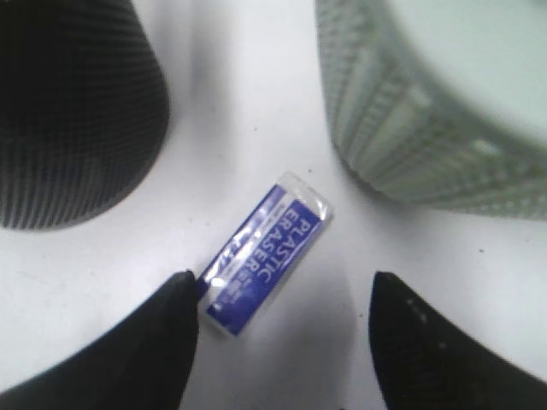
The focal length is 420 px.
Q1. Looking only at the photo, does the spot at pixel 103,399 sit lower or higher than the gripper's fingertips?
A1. lower

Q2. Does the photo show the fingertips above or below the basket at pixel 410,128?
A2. below

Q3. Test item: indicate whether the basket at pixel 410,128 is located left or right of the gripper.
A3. right

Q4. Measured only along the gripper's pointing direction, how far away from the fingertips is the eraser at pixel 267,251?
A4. 1.5 cm

